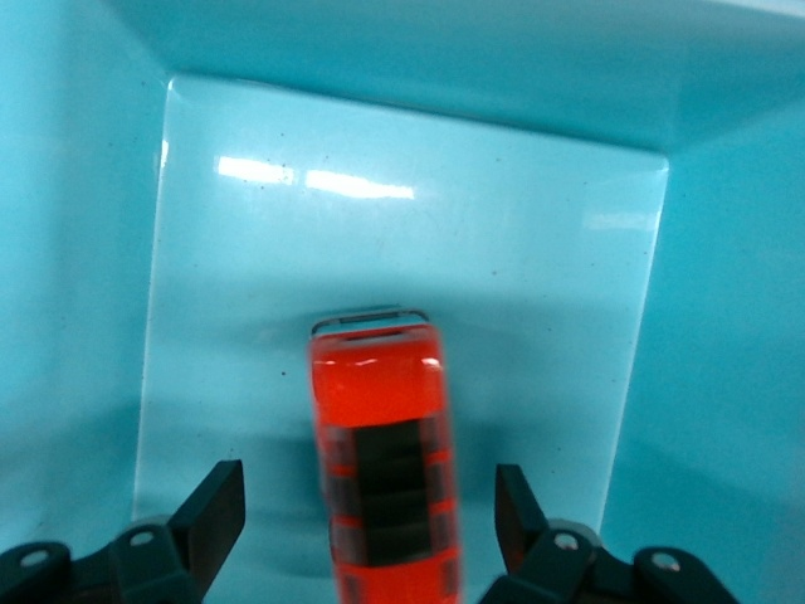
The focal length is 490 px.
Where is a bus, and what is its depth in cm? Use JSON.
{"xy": [384, 442], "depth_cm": 16.3}
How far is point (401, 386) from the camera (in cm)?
16.2
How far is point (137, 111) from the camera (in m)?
0.18
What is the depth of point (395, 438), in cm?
16.3
